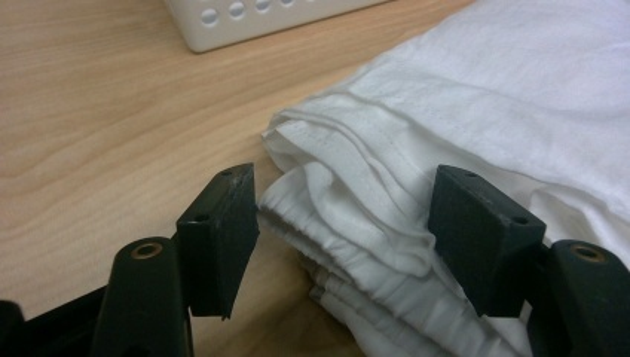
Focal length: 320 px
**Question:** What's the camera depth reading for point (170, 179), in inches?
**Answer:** 5.7

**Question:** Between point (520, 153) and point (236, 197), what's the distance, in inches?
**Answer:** 3.7

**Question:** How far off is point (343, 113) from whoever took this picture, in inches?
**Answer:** 4.5

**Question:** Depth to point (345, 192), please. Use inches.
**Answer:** 4.0

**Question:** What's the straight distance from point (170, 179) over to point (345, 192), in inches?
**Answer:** 3.5

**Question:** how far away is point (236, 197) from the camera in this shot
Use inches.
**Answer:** 3.4

